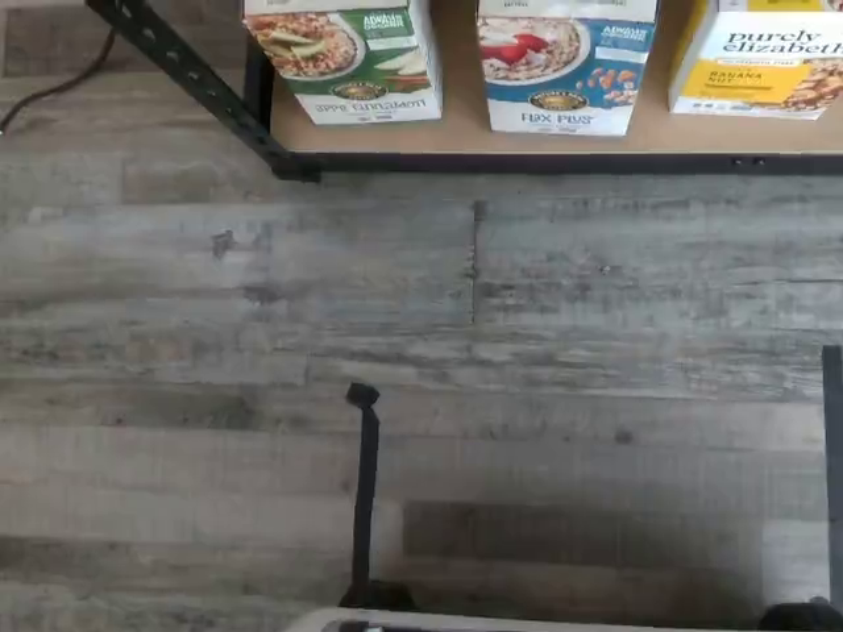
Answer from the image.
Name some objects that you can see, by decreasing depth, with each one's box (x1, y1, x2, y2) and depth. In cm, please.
- black metal shelf: [86, 0, 843, 182], 69.5 cm
- green oatmeal box: [244, 0, 443, 125], 64.0 cm
- blue oatmeal box: [477, 0, 657, 136], 61.4 cm
- yellow cereal box: [669, 0, 843, 120], 60.4 cm

